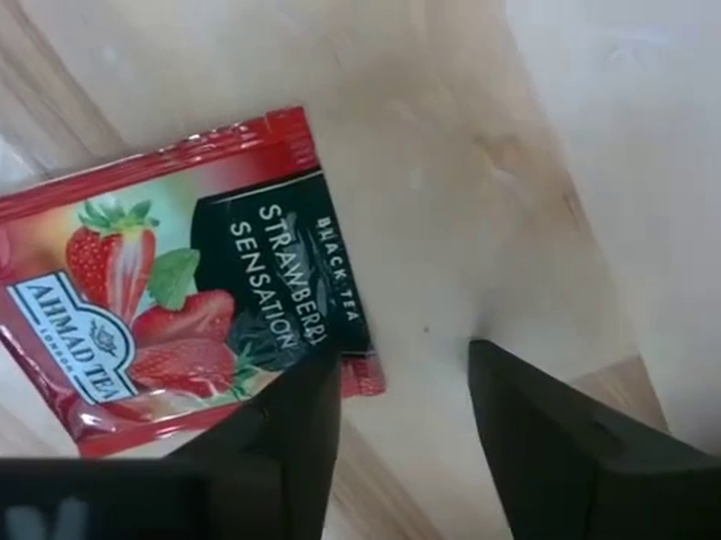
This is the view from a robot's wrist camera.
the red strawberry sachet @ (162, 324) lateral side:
Left.
